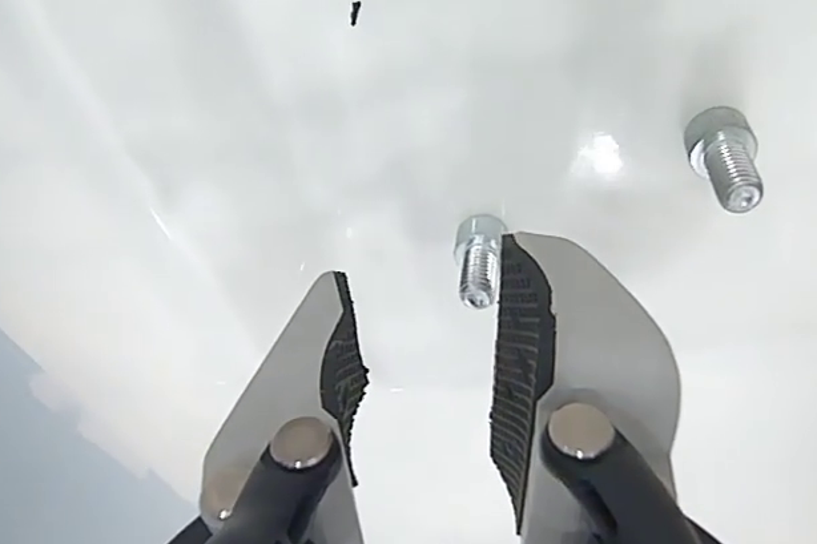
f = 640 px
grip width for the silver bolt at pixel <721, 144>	0.5 inches
